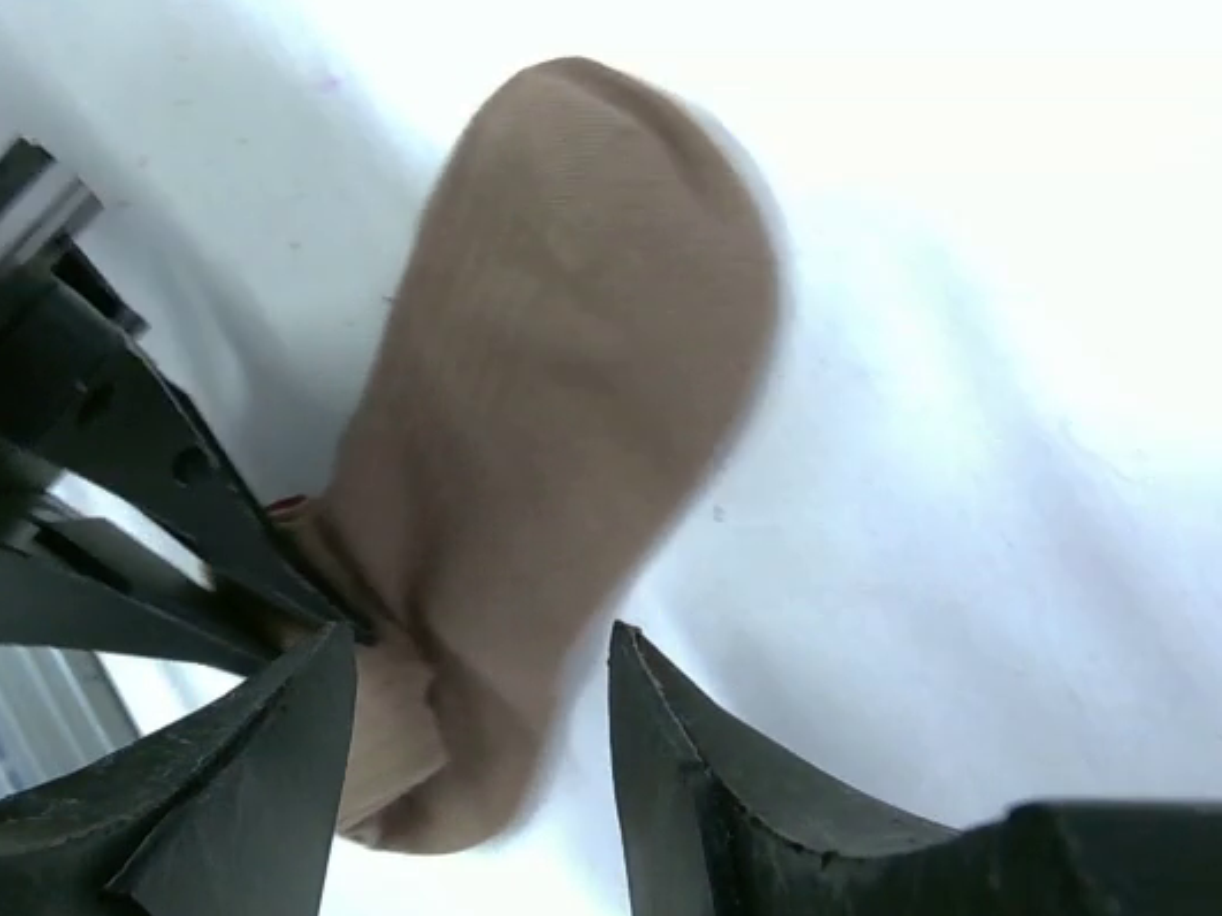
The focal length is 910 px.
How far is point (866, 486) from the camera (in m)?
0.178
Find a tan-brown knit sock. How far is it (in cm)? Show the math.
Pixel: (576, 346)
Edges: (341, 819), (681, 109)
Apparent span = √((681 − 341)² + (819 − 109)²) = 787 px
True span ≈ 16.9 cm
Depth = focal length × true span / apparent span = 910 × 16.9 / 787 = 19.5 cm
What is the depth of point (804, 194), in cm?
16.9
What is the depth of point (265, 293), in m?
0.235
